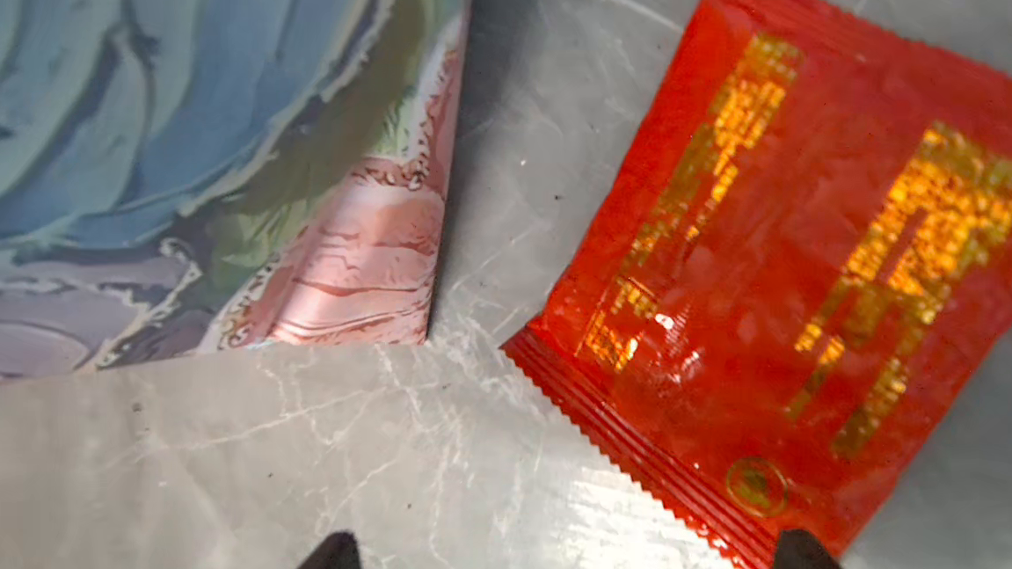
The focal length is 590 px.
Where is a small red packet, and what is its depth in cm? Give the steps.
Location: (852, 201)
Edge pixels: (620, 465), (944, 51)
Size in pixels = √((944 - 620)² + (465 - 51)²) = 526 px
Real size ≈ 10.5 cm
Distance = focal length · real size / size in pixels = 590 · 10.5 / 526 = 11.8 cm
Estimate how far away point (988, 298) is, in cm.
10.8
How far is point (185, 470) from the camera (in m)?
0.222
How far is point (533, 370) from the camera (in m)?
0.143
